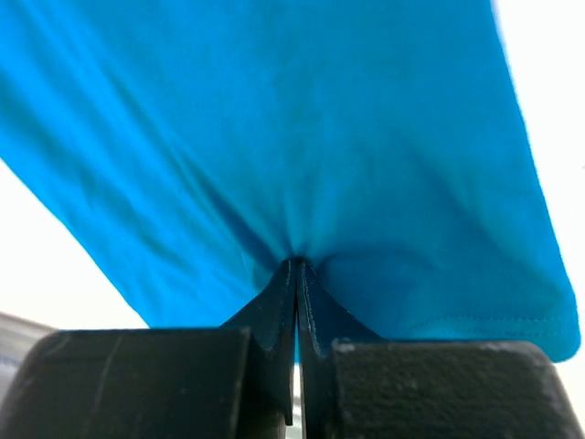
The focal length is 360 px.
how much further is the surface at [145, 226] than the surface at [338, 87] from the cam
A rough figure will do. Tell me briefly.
Roughly 2 inches.
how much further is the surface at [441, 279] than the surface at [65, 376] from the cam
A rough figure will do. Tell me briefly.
Roughly 4 inches.
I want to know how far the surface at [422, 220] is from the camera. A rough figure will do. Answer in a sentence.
It's about 5 inches away.
